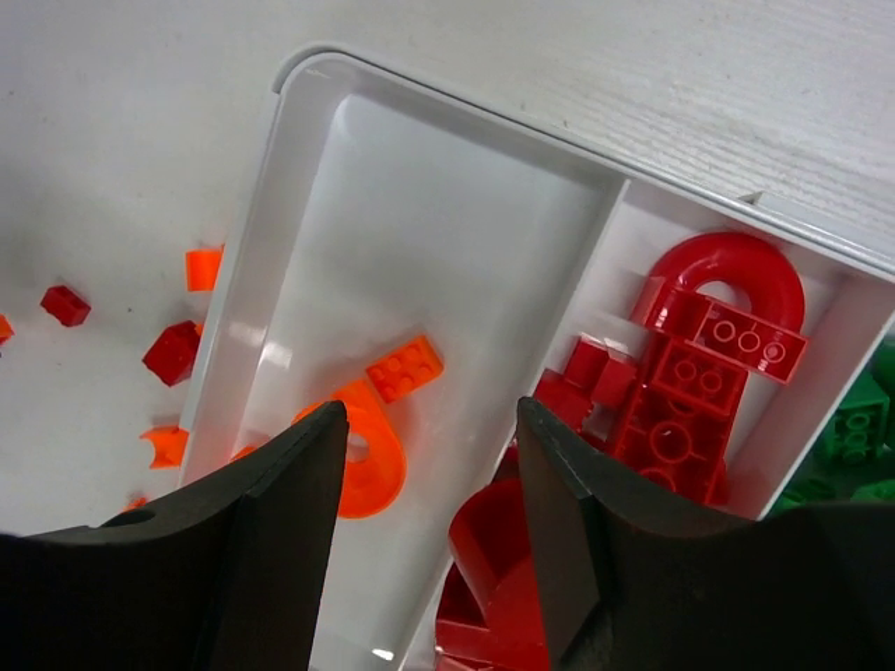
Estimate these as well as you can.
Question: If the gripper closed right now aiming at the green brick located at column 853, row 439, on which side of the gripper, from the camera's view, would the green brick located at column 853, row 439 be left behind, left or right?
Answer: Right

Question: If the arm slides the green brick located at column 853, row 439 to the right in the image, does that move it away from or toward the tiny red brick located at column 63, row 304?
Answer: Away from

